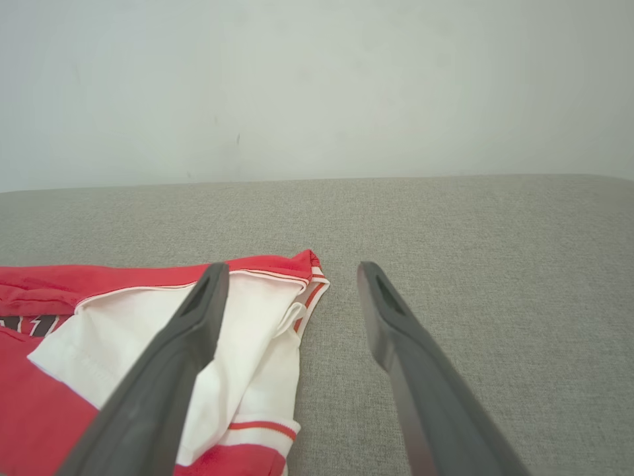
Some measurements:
what depth is the sleeve at (250, 330) at
In inches, please.

~7.4 inches

what depth is the spot at pixel (234, 338) at
In inches, please.

~7.2 inches

Which is further off, the spot at pixel (561, 417) or the spot at pixel (166, 381)?

the spot at pixel (561, 417)

